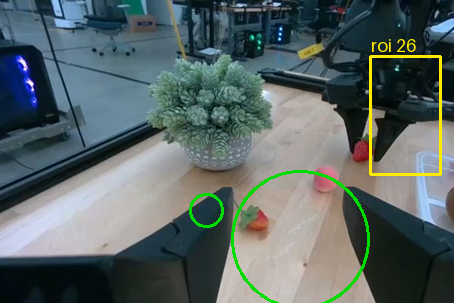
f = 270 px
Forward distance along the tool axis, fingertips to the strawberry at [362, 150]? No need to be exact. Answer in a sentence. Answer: I'd say 30 cm.
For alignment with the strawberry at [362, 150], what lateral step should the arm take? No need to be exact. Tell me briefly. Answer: Looks like 14 cm to the right.
